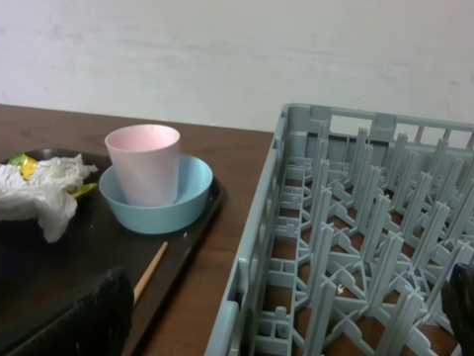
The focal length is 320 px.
[request] Would you say the big square grey plastic crate at (390,243) sits to the left of the gripper? Yes or no?
[reply] no
[request] In the image, to move the cup to the tray at (28,271), is the direction down or up?
[reply] down
[request] left or right: which way must the tray at (28,271) be moved to line up with the gripper?
[reply] right
